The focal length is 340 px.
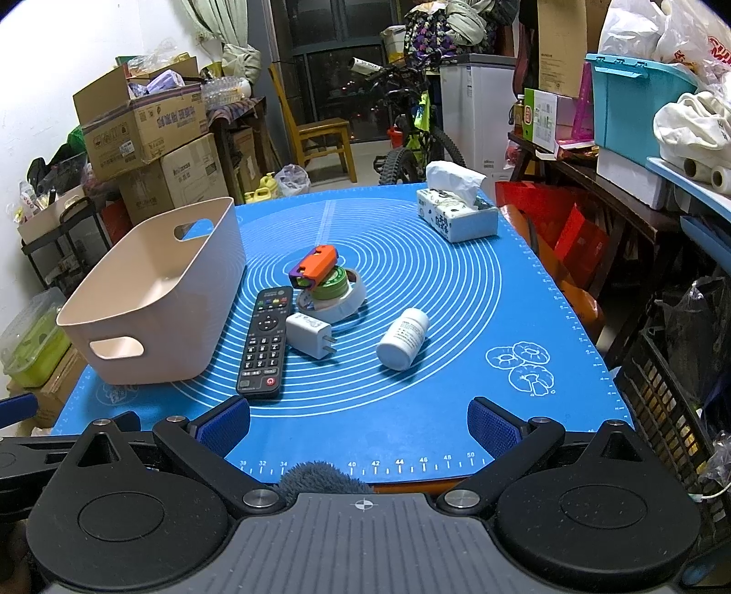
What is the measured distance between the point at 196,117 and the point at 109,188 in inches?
17.70

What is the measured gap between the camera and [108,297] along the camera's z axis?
0.403 meters

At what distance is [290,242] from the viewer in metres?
0.594

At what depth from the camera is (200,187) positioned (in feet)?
3.826

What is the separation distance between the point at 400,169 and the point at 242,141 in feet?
3.845

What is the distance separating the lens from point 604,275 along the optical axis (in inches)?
28.94

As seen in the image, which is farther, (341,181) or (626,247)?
(341,181)

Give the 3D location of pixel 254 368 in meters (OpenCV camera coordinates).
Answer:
(-0.116, 0.050, 0.342)

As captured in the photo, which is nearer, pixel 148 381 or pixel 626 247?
pixel 148 381

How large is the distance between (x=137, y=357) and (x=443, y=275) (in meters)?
0.400

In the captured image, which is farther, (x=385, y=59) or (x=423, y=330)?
(x=385, y=59)

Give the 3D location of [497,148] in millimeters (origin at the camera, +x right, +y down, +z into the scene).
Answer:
(655, -854, 1441)

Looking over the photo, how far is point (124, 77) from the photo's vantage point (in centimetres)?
63.7

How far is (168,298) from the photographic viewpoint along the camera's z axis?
0.287m

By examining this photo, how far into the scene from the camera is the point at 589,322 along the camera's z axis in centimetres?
75.3

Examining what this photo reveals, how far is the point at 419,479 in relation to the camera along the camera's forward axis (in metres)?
0.248

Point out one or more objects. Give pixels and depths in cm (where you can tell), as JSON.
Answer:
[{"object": "black remote", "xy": [265, 340], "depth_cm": 36.8}, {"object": "empty beige bin", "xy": [155, 302], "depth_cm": 27.7}, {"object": "white tape ring", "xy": [339, 308]}, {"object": "tissue box", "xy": [459, 215], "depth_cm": 49.4}, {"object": "dark crate", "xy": [675, 411]}, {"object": "orange-and-purple toy", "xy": [315, 265], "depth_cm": 38.7}]

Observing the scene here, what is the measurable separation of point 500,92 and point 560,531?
174.6 centimetres
